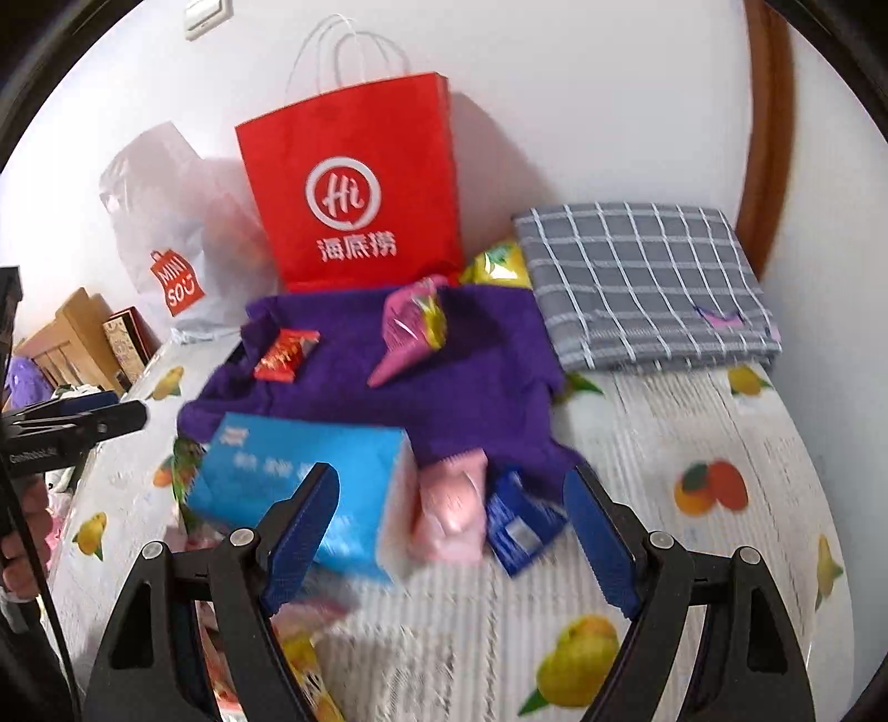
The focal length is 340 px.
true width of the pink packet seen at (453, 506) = 43 mm
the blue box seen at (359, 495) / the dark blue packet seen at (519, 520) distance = 101 mm
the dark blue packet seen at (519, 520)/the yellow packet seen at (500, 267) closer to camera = the dark blue packet
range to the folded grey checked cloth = 342 mm
